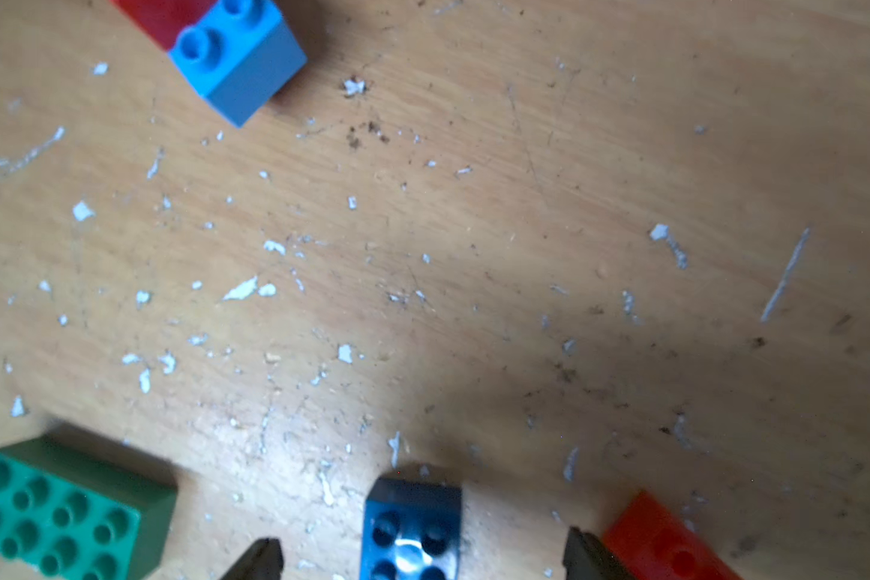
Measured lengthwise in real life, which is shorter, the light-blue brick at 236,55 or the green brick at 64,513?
light-blue brick
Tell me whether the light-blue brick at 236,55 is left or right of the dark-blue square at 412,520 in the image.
left
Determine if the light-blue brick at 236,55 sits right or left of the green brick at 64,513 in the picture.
right
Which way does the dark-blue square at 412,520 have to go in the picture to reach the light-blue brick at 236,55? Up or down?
up
